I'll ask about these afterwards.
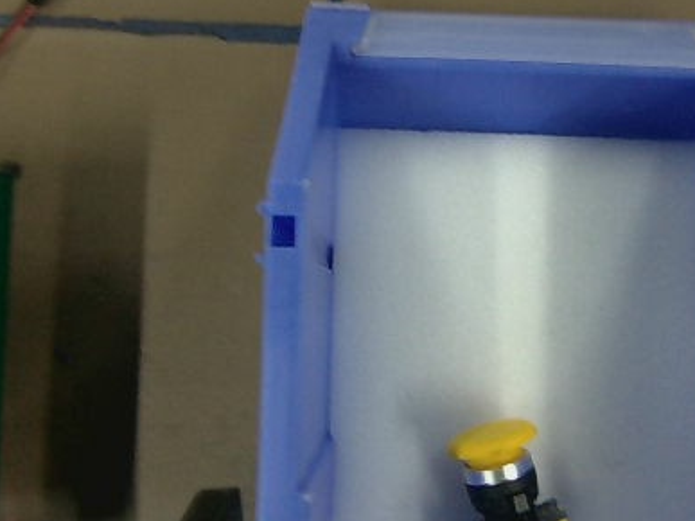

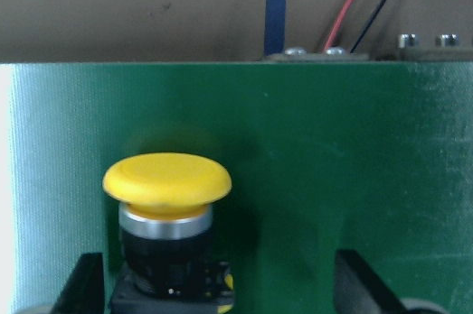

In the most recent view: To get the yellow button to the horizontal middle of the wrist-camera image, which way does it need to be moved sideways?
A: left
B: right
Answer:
B
